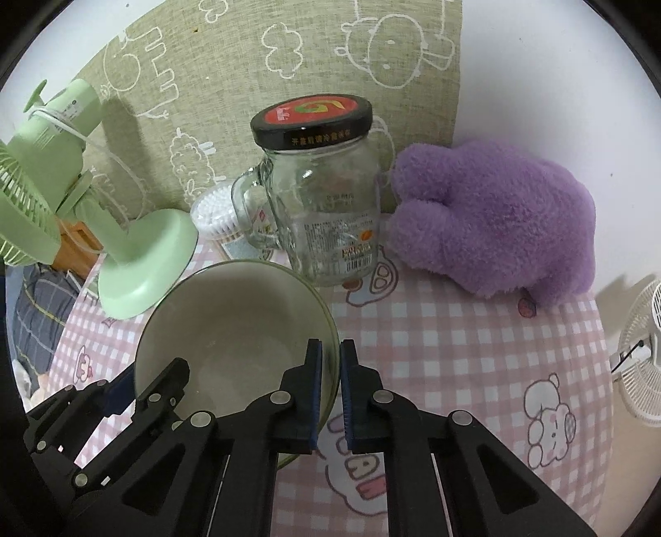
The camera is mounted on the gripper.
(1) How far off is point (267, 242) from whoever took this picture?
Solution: approximately 208 mm
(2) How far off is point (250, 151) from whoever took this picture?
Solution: approximately 233 mm
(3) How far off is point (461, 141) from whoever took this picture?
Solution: approximately 184 mm
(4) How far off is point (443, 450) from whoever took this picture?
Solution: approximately 62 mm
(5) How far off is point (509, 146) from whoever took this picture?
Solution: approximately 147 mm
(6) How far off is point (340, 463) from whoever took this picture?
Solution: approximately 138 mm
